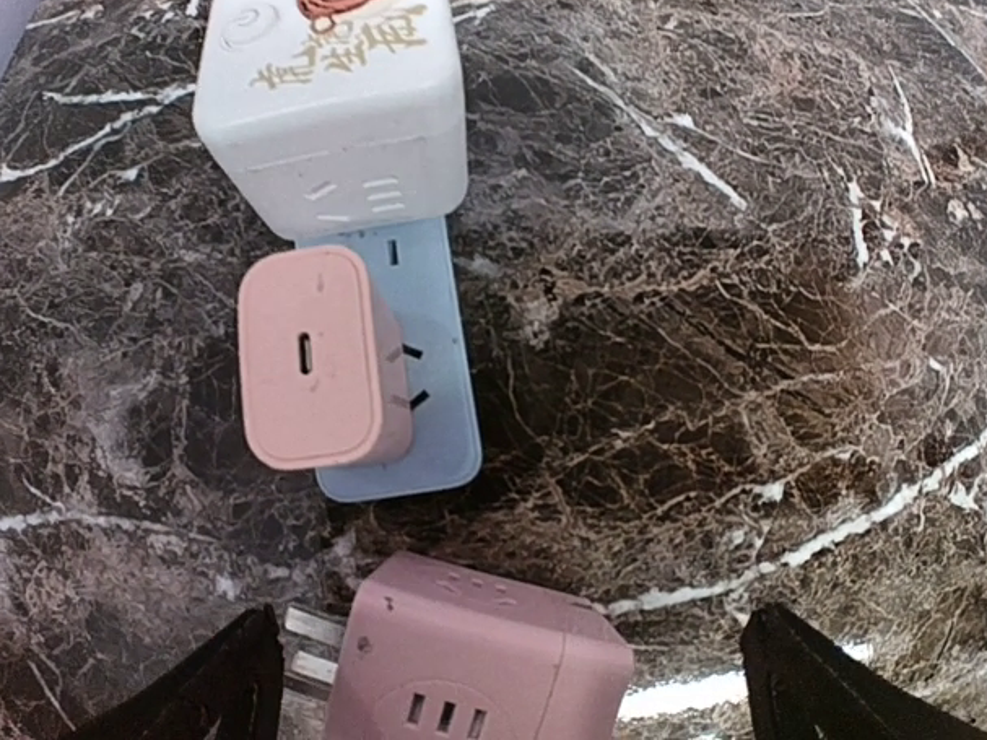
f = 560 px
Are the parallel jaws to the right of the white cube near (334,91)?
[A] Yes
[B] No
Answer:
A
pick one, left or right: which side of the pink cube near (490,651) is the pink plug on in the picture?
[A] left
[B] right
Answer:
A
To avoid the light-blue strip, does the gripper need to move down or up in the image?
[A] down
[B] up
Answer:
A
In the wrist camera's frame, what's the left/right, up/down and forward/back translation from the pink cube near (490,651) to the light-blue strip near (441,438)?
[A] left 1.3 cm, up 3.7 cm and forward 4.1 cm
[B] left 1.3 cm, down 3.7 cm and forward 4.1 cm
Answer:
A
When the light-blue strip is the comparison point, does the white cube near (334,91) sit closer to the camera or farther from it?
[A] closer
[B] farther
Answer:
A
